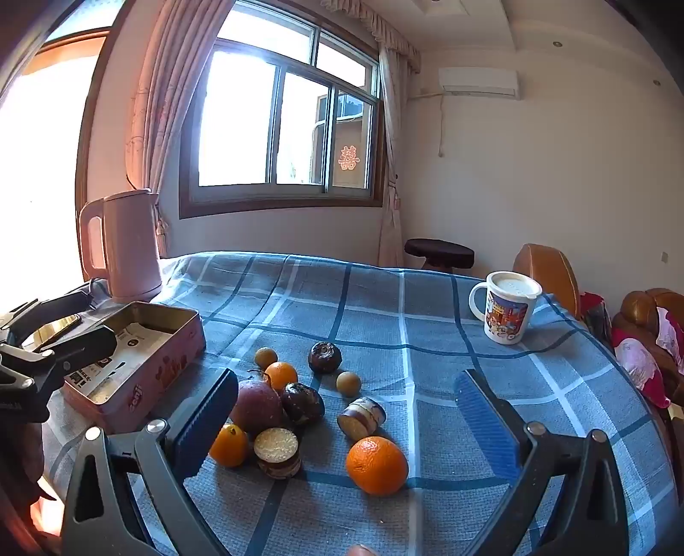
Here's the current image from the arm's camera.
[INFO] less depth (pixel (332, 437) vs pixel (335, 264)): pixel (332, 437)
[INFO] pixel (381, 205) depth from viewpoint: 243 centimetres
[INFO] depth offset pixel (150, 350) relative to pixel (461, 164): -180 centimetres
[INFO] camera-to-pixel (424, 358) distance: 33 centimetres
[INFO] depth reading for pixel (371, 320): 43 centimetres
